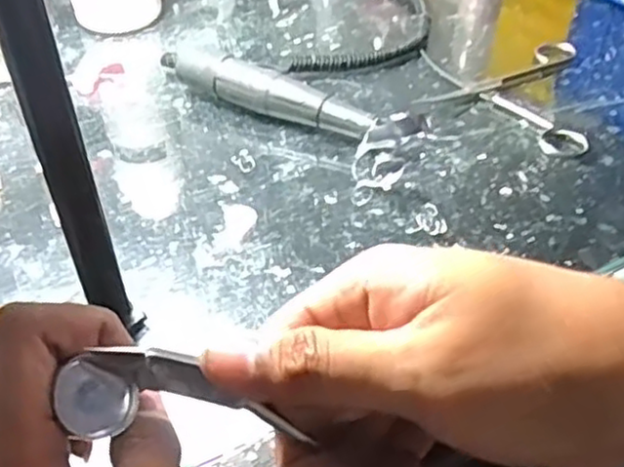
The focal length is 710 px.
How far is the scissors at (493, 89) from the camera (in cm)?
46.5
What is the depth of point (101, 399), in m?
0.205
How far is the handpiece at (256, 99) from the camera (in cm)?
45.5
